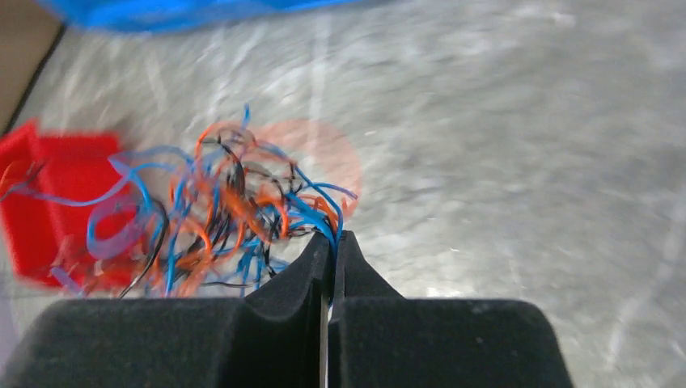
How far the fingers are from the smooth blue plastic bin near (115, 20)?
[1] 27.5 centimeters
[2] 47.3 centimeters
1
